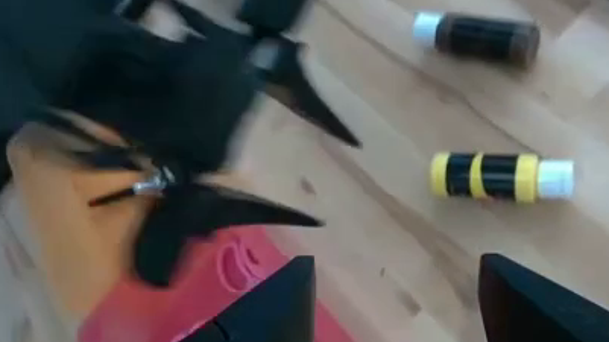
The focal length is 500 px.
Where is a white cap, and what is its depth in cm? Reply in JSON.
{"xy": [556, 171], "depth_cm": 33.5}
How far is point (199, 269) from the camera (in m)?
0.476
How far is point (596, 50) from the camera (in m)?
0.372
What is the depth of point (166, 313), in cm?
47.9
